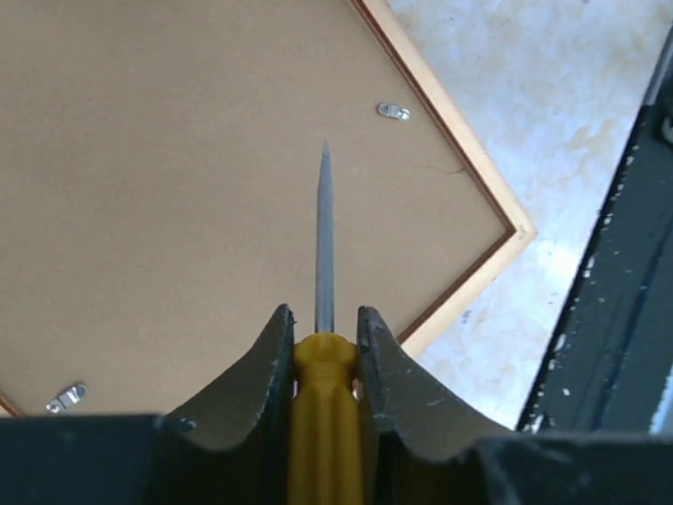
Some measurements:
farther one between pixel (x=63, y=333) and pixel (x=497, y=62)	Pixel (x=497, y=62)
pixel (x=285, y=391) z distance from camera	9.7cm
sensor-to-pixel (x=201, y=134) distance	32.2cm
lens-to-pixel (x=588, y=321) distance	43.5cm
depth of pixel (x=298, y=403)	10.6cm
